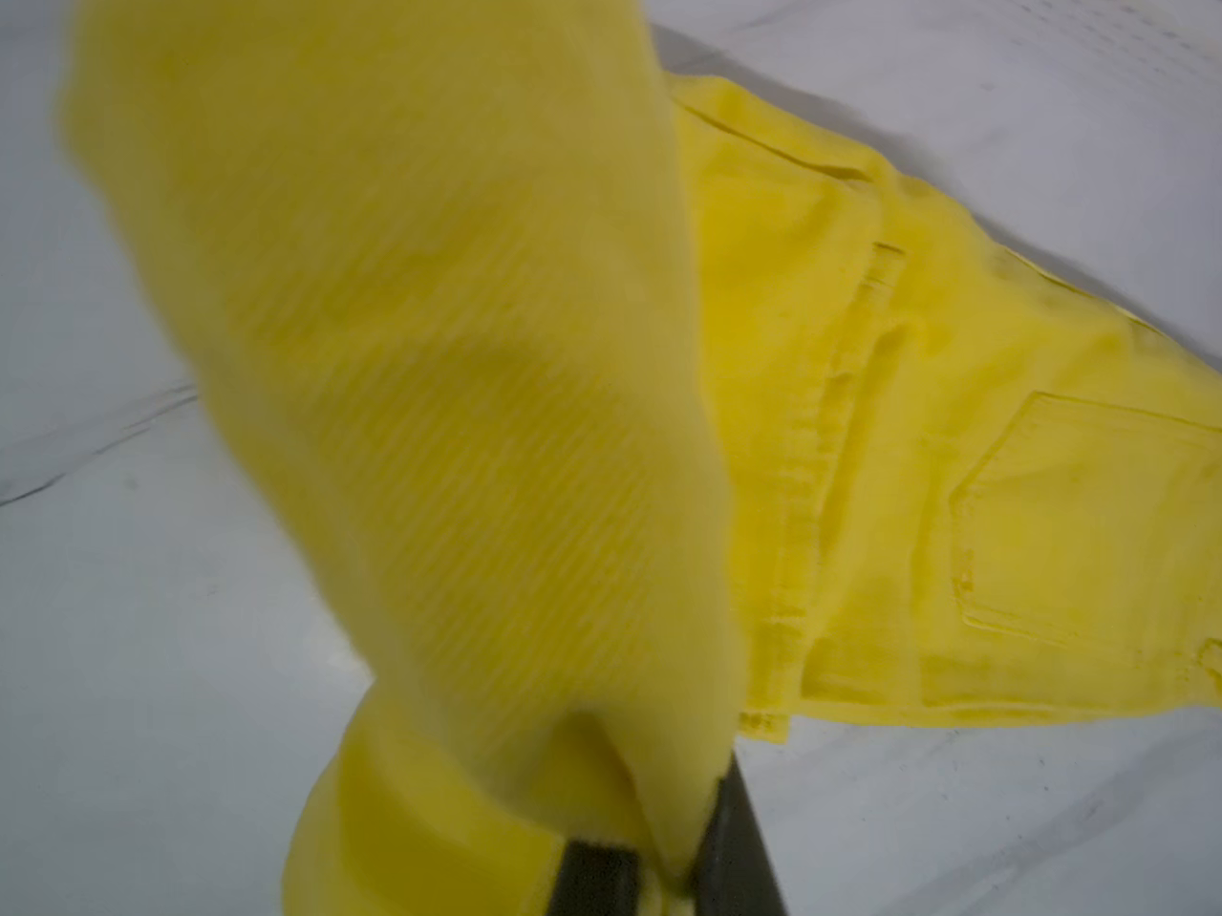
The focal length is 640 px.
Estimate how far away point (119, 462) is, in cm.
22.5
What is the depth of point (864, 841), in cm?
35.5
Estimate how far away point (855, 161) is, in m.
0.251
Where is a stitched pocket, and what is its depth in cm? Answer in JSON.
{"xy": [1079, 507], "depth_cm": 32.4}
